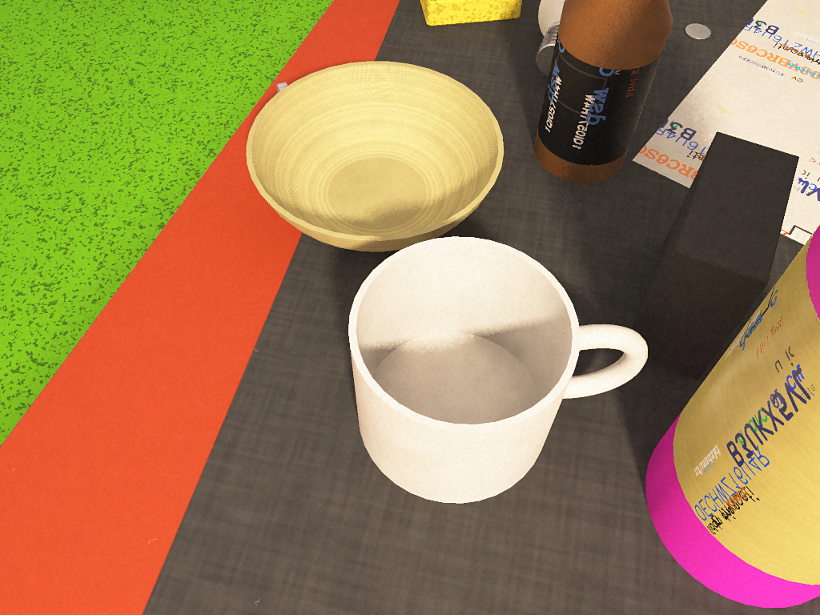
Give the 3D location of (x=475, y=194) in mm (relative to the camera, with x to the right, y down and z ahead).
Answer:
(36, -62, 387)

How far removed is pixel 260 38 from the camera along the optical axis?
2.04m

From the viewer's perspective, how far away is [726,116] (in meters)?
0.46

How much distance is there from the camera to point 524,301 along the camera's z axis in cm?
31.7

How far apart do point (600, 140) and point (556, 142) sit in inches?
1.00

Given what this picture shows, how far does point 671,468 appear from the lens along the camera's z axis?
28.9 cm

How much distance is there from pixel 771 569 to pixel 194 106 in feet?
6.13

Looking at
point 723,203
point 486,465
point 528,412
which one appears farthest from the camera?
point 723,203

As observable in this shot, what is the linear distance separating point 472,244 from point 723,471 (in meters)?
0.13

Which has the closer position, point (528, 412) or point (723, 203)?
point (528, 412)

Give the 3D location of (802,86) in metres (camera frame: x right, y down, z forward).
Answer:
(0.266, -0.150, 0.480)

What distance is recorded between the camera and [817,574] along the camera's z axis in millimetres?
250

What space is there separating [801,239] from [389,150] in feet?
0.80

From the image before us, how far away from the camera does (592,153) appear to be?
1.336ft

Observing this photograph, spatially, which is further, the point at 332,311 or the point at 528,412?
the point at 332,311

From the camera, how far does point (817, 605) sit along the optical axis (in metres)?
0.29

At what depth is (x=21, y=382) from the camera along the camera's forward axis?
1.41 metres

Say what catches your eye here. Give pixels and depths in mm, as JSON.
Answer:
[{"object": "coin", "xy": [697, 32], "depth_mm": 510}, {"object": "mug", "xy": [469, 365], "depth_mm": 351}]
